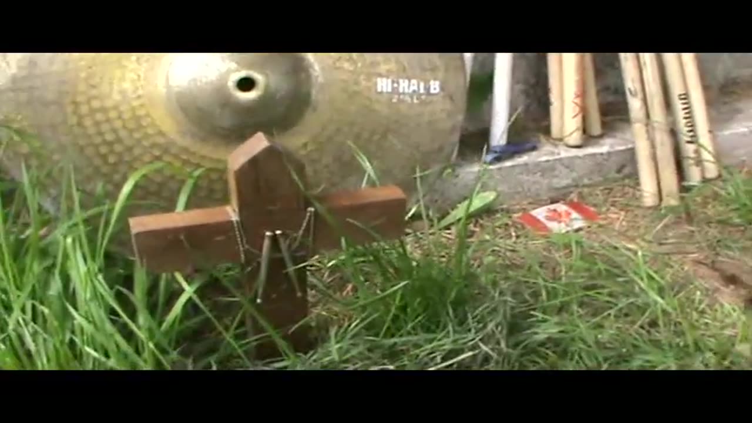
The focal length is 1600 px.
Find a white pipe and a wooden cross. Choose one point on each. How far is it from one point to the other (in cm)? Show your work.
White pipe: at (501, 98), depth: about 136.8 cm
Wooden cross: at (268, 235), depth: about 104.5 cm
Offset in the image plane: about 20.9 cm
Depth offset = 136.8 - 104.5 = 32.3 cm
Total distance = sqrt(offset in the image plane^2 + depth offset^2) = sqrt(20.9^2 + 32.3^2) = 38.5 cm
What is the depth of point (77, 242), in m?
1.076
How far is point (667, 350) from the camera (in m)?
1.089
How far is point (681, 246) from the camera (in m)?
1.281
